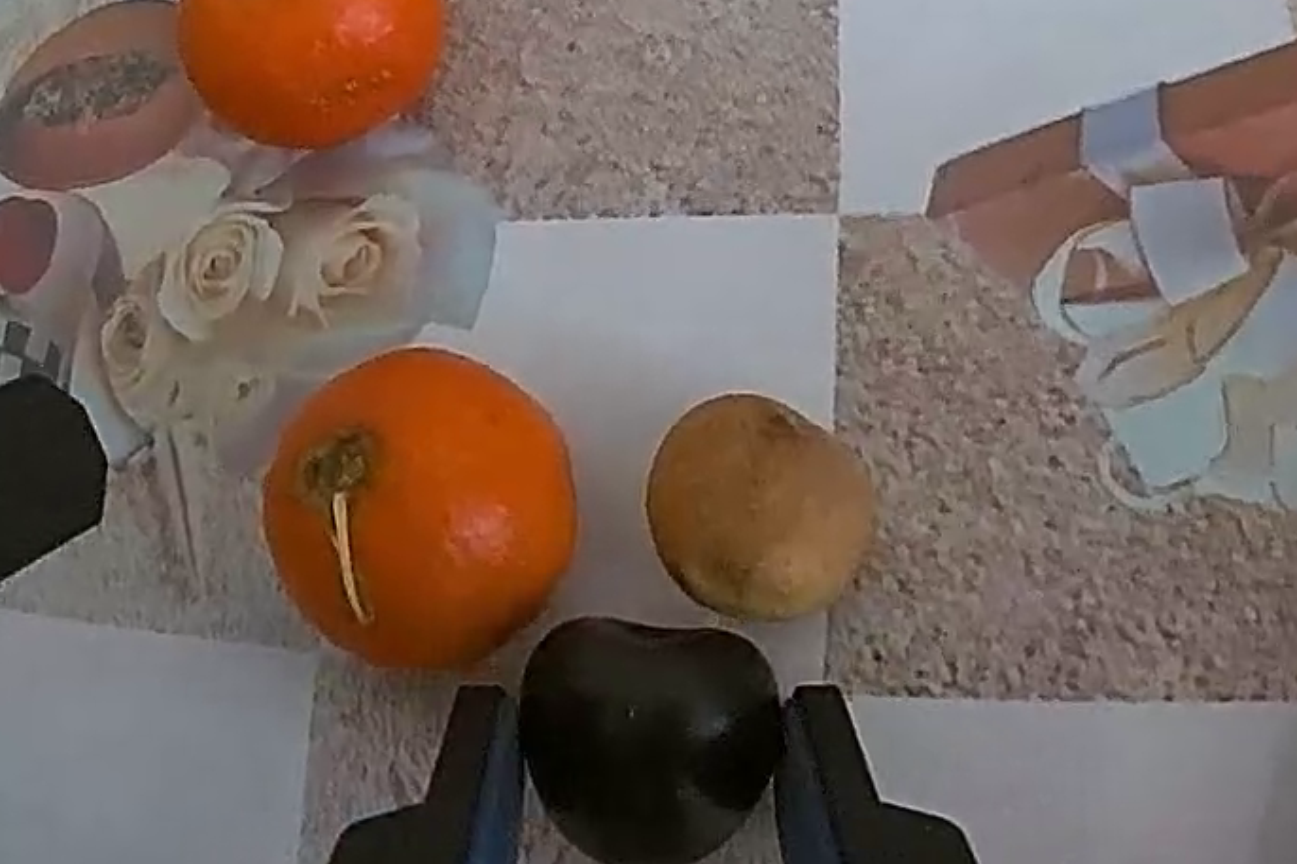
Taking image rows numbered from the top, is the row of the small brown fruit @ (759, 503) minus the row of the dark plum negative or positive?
negative
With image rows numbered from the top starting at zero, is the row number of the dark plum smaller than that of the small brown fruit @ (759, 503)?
no
